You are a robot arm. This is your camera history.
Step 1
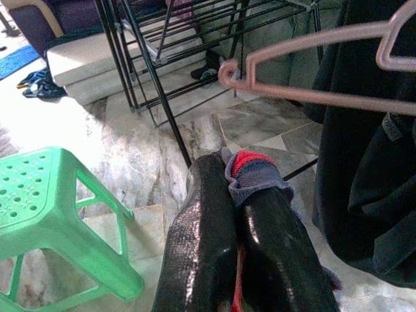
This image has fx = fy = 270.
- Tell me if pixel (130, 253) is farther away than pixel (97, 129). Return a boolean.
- false
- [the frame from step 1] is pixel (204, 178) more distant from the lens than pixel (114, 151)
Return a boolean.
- false
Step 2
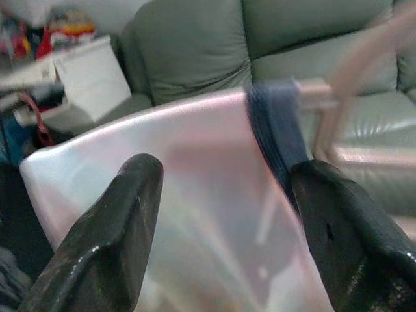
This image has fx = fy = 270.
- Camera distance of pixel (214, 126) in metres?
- 0.106 m
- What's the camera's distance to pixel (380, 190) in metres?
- 0.602 m
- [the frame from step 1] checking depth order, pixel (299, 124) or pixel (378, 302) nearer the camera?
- pixel (378, 302)
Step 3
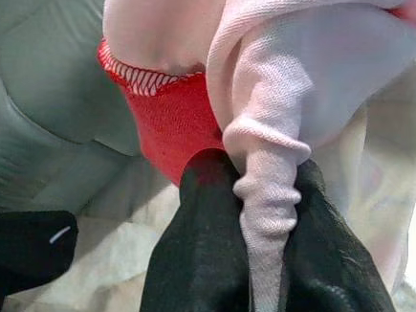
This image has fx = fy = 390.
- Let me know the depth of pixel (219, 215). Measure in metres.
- 0.066 m
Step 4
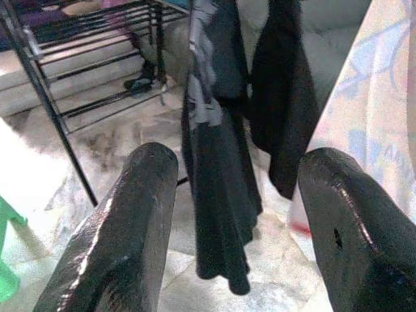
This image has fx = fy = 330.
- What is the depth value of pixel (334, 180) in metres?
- 0.076 m
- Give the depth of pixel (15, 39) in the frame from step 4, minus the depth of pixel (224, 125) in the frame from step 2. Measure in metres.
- 0.654 m
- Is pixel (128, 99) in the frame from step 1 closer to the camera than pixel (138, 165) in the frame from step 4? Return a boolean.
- false
